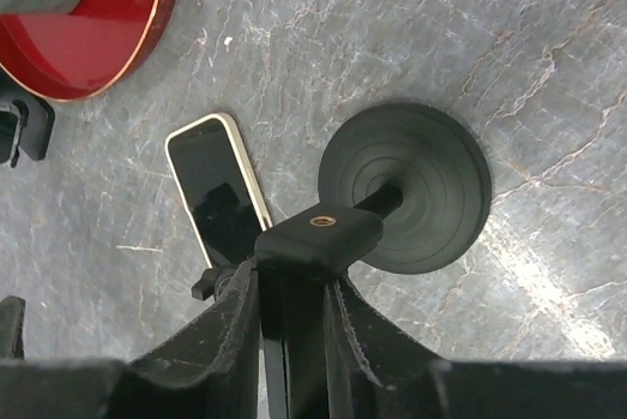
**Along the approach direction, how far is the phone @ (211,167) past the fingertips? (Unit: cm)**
The phone @ (211,167): 18.6 centimetres.

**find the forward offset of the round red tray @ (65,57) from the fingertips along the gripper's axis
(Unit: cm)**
31.4 centimetres in the pointing direction.

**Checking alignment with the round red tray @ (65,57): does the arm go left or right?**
Confirmed: left.

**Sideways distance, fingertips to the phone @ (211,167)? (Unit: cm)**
Should be 6.8 centimetres left.

